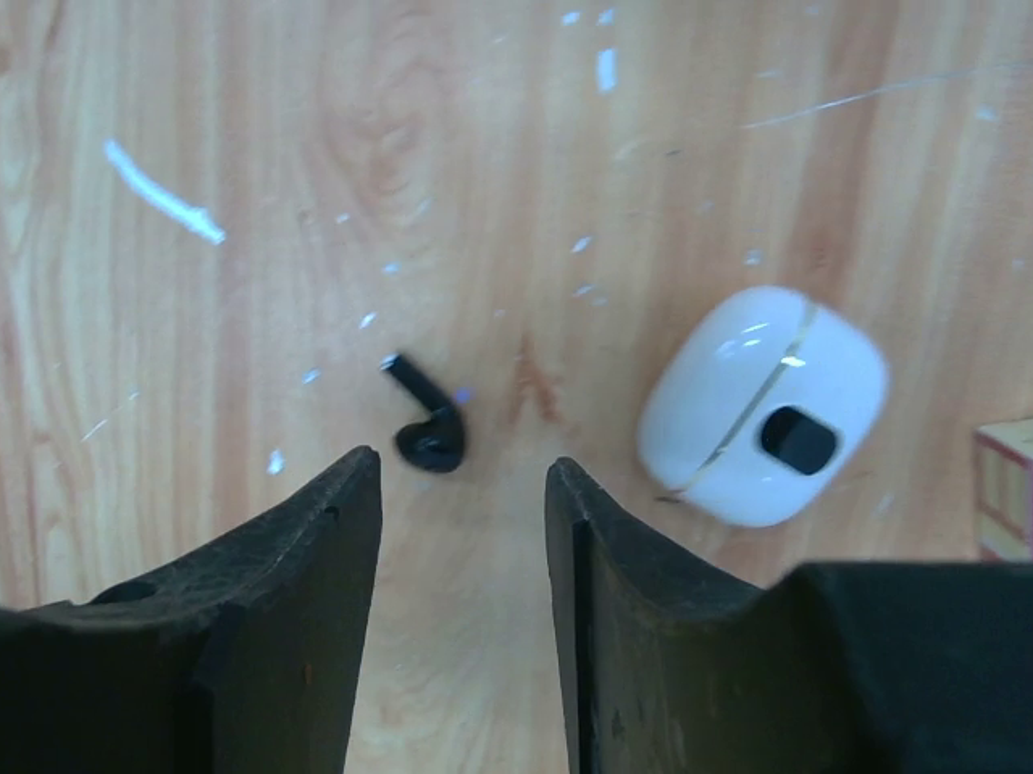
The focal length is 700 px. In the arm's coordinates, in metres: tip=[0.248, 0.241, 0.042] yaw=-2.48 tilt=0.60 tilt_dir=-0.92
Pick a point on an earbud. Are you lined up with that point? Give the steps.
Earbud: at (431, 442)
Going straight down, the gripper lands at: (466, 424)
Error right in the picture: about -0.009 m
Error up in the picture: about -0.005 m
Picture right, in the arm's axes = (cos(yaw), sin(yaw)) = (cos(-2.48), sin(-2.48)) = (-0.789, -0.614)
Picture up, in the arm's axes = (-sin(yaw), cos(yaw)) = (0.614, -0.789)
Move = error right * picture right + error up * picture up = -0.009 * (-0.789, -0.614) + (-0.005) * (0.614, -0.789) = (0.004, 0.009) m
Target = tip + move = (0.248, 0.241) + (0.004, 0.009) = (0.252, 0.250) m
Length of the move = sqrt(0.004^2 + 0.009^2) = 0.010 m
Lined up (within 0.02 m)? 0.010 < 0.02, so yes
